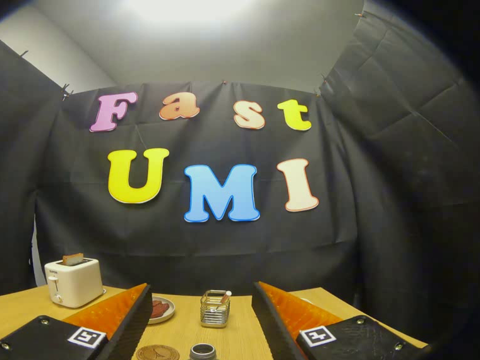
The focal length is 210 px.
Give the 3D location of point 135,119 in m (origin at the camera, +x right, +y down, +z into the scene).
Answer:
(-0.571, -0.419, 1.026)

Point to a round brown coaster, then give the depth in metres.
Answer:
(159, 355), 0.236 metres

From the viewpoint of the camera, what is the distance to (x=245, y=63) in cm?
208.7

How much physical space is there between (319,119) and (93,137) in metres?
1.291

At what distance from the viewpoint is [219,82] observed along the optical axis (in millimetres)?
1171

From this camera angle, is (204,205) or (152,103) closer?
(204,205)

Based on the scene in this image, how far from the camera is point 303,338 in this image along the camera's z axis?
6.0 centimetres

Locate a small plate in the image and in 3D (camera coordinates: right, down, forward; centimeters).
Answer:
(162, 310), at (-20.8, 42.2, 44.4)

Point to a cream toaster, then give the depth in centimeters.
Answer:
[73, 281], 38.9 centimeters

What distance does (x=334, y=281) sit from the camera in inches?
29.25

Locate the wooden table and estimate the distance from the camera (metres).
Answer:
(238,349), 0.298 metres

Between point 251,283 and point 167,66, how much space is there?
109.12 inches

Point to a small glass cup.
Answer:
[215,308]

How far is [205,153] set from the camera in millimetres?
969

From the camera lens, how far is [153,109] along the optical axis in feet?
3.492

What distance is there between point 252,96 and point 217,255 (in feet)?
3.299

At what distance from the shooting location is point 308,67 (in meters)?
1.992

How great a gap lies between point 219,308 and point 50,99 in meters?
1.739

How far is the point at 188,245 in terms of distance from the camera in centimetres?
79.4

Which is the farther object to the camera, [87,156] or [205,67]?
[205,67]

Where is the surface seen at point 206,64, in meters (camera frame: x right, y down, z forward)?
(-0.328, -1.646, 2.137)

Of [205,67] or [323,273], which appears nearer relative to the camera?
[323,273]
